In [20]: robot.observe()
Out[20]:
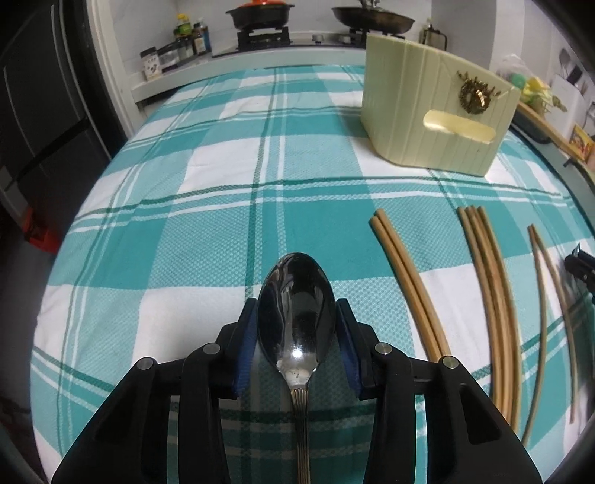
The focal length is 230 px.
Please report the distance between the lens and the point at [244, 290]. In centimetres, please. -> Approximately 13.6 centimeters.
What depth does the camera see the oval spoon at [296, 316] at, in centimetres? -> Approximately 9.4 centimeters.
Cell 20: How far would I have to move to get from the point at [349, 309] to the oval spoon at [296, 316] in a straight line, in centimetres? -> Approximately 2.5 centimeters.
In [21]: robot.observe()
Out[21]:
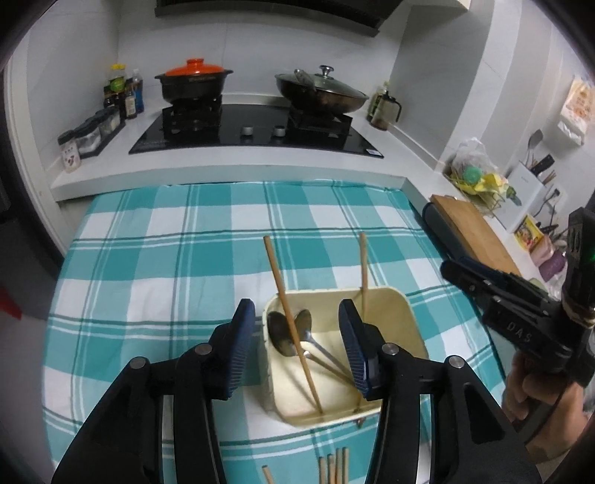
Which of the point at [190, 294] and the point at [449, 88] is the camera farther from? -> The point at [449, 88].
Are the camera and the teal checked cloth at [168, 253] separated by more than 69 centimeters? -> No.
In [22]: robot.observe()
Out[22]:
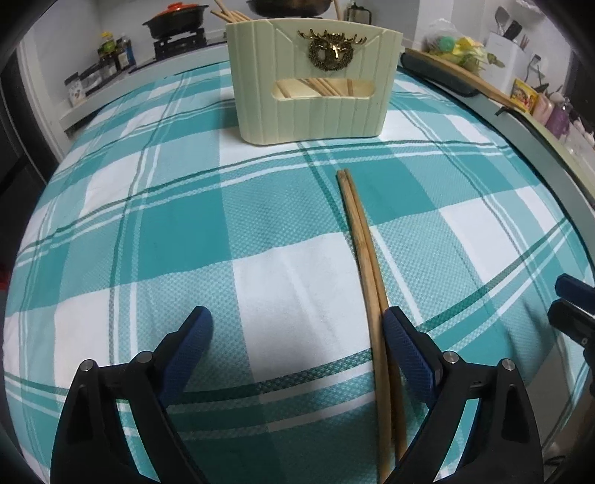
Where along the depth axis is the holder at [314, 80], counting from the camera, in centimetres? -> Approximately 15.7 centimeters.
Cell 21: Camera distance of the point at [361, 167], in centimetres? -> Approximately 57.2 centimeters.
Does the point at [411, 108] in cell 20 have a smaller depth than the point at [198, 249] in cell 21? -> Yes.
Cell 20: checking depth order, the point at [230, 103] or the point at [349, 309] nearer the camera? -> The point at [349, 309].
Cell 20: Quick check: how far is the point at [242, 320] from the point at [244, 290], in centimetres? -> Approximately 4.4 centimeters.
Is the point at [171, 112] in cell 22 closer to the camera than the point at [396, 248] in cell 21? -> Yes.
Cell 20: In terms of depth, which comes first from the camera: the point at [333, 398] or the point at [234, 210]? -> The point at [333, 398].
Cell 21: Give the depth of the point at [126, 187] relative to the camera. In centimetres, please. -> Approximately 42.3 centimeters.
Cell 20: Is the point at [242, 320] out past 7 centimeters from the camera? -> Yes.
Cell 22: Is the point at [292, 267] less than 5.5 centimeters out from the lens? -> No.
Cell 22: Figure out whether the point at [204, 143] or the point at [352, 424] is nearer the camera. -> The point at [352, 424].
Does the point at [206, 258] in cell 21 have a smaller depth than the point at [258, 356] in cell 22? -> No.
